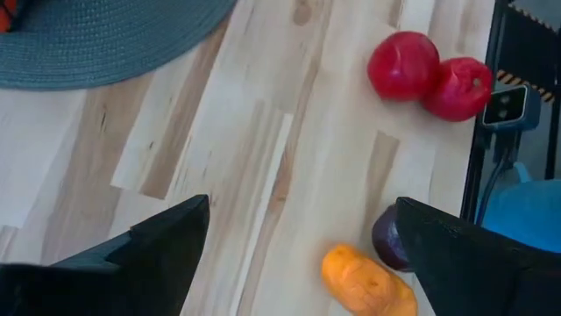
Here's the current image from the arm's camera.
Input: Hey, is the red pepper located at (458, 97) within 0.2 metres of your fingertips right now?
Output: No.
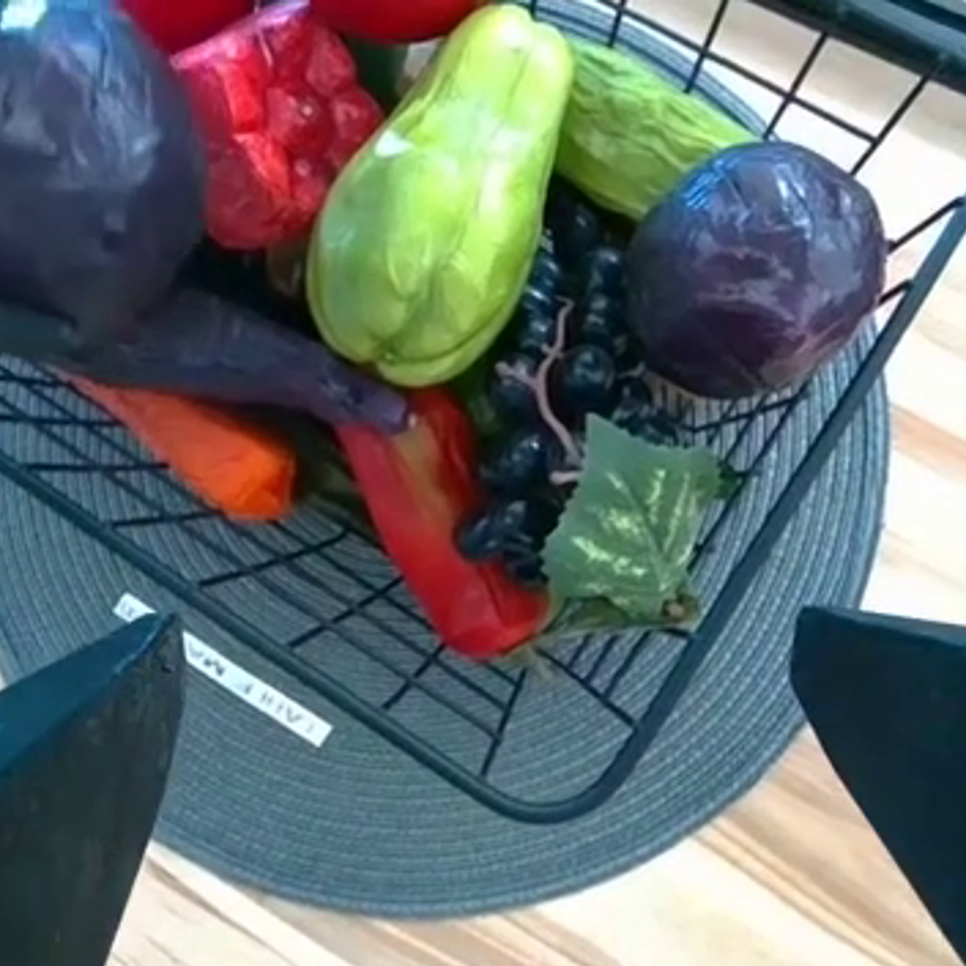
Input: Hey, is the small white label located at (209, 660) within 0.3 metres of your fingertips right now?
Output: Yes.
